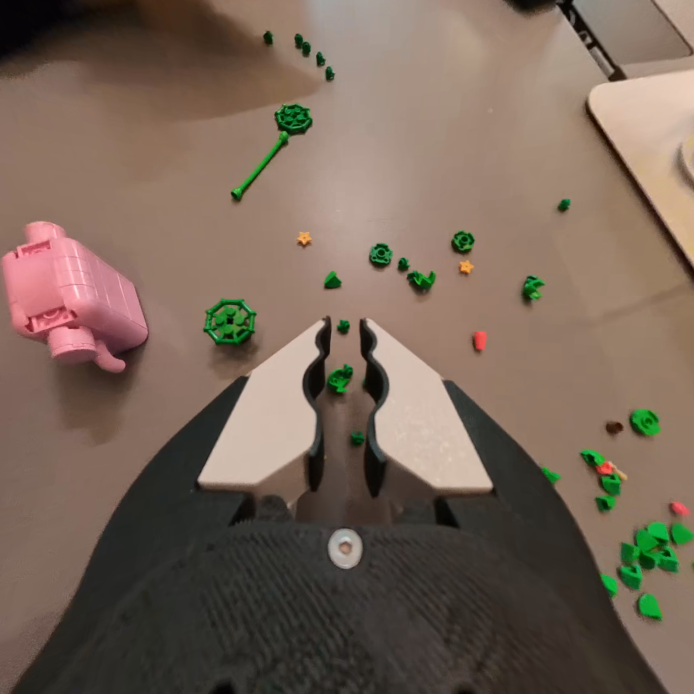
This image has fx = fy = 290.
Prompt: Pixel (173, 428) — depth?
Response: It's 6.6in away.

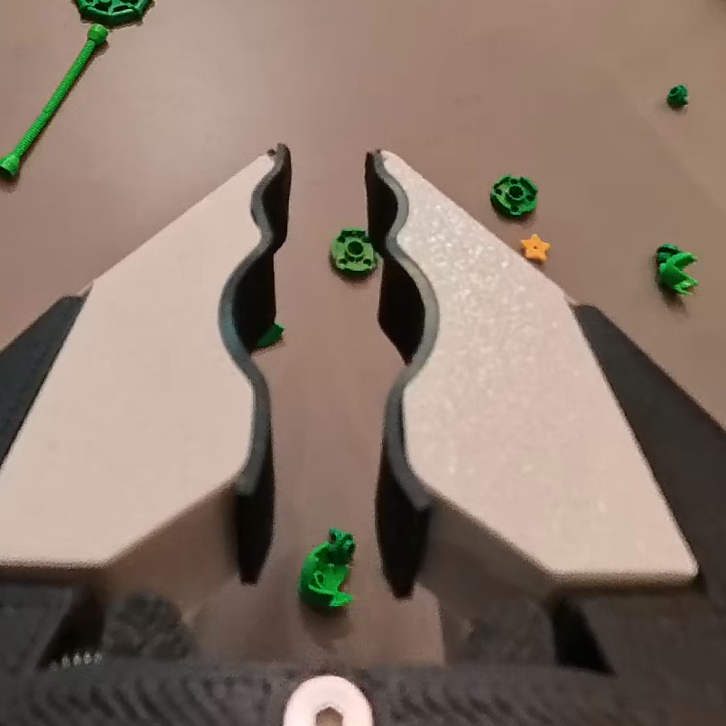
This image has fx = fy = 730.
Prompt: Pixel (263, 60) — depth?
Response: It's 10.0in away.

